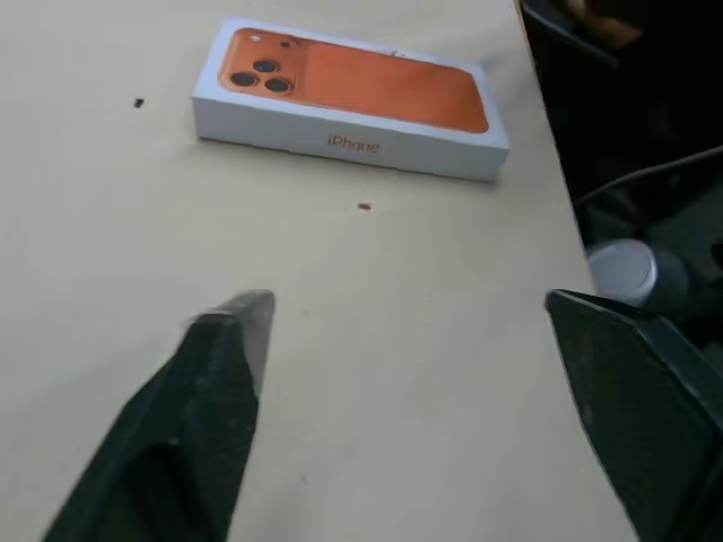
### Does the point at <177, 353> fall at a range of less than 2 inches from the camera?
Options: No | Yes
No

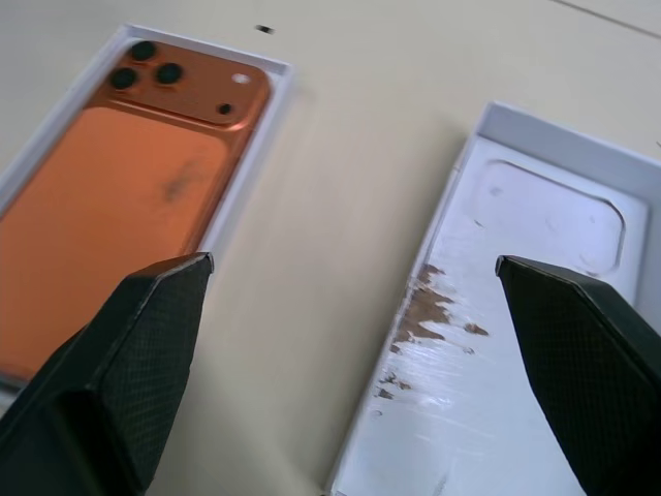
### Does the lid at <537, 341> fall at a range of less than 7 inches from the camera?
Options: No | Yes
Yes

